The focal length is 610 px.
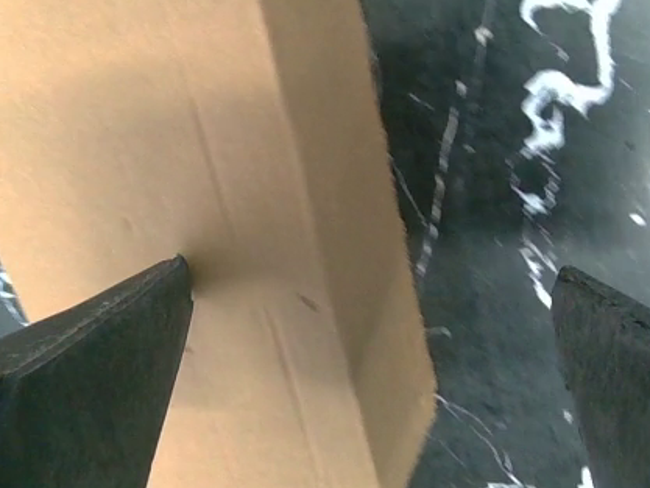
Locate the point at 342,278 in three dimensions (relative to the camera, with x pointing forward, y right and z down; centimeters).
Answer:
(14.9, 0.4, 0.8)

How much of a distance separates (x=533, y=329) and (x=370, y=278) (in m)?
0.06

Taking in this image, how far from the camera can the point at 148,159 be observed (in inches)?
5.43

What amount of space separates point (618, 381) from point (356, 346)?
66 mm

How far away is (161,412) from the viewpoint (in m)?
0.14

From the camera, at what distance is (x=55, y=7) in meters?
0.13

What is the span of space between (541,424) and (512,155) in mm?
97

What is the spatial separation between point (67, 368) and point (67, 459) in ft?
0.04

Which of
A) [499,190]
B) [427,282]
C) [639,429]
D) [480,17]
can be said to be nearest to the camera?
[639,429]

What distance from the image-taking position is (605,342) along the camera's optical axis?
110mm

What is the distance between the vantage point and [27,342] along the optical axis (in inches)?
3.85

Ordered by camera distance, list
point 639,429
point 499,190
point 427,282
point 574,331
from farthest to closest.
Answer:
point 427,282, point 499,190, point 574,331, point 639,429

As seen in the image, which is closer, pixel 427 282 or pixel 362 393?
pixel 362 393

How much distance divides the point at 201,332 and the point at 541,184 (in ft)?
0.32

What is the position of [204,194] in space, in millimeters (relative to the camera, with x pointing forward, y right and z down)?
(138, -26, -11)

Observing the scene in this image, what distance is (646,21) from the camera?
0.14 metres

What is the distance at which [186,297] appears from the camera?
149 mm

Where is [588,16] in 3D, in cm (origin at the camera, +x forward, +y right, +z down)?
(14.1, 6.4, -5.6)

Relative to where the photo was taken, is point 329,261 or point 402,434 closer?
point 329,261

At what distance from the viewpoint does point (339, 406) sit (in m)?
0.16

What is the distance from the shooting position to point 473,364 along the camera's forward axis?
0.20m

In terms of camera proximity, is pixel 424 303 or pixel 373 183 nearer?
pixel 373 183
